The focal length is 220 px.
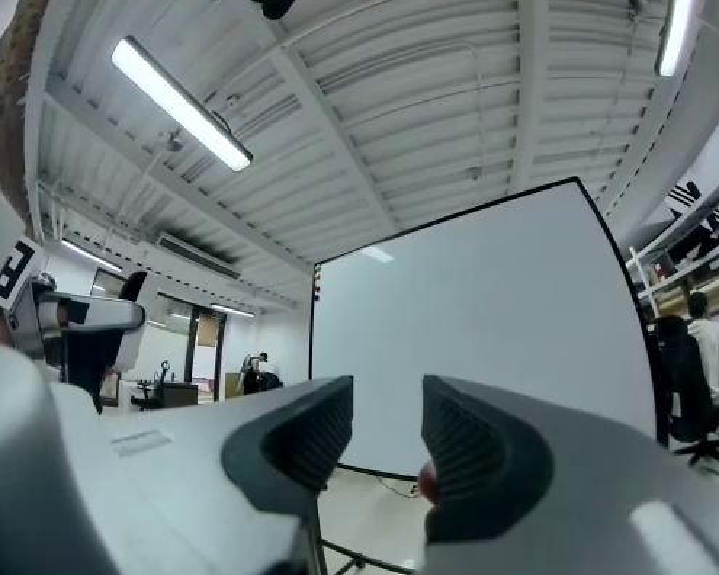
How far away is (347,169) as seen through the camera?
172.8cm

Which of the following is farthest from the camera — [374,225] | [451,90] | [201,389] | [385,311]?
[201,389]

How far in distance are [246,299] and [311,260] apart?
2.82m

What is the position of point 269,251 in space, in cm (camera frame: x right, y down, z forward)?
(-133.2, -50.6, 312.7)

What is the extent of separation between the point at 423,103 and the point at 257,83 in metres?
1.24

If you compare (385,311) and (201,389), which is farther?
(201,389)

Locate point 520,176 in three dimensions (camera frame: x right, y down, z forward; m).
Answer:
(1.632, -1.122, 1.712)

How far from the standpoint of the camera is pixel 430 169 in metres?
1.93

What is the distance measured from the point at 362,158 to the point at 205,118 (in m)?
1.31

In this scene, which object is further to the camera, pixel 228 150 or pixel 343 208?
pixel 343 208

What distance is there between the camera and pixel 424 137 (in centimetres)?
158.4

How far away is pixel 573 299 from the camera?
45.1 cm

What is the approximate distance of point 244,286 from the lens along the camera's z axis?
4.70 metres

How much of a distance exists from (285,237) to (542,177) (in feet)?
11.44

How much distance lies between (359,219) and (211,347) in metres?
5.38

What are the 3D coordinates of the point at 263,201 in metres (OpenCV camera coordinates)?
(-1.130, -0.978, 2.356)

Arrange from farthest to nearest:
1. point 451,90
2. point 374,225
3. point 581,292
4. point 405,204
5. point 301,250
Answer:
point 301,250 > point 374,225 > point 405,204 > point 451,90 > point 581,292

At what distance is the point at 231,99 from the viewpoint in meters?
1.21

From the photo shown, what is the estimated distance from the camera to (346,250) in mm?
3516

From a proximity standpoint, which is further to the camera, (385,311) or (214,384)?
(214,384)

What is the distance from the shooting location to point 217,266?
10.686 feet

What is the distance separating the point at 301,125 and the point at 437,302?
1.75 m

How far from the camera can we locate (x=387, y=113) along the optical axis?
1.40 meters
